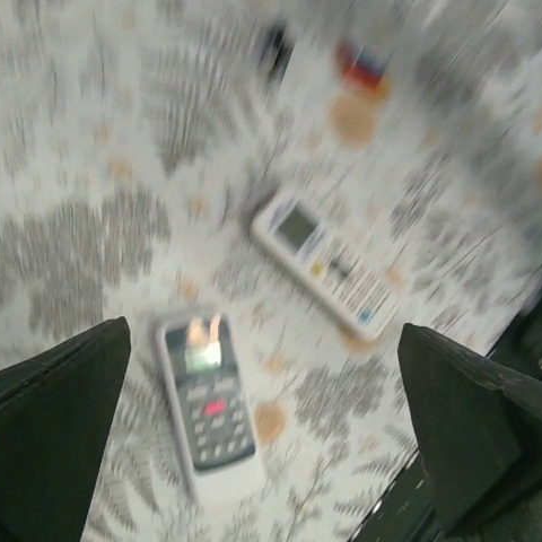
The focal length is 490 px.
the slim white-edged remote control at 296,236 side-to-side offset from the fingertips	2.1cm right
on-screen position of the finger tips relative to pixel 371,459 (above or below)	above
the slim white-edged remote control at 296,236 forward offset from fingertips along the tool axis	17.0cm
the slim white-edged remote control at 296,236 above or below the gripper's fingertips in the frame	above
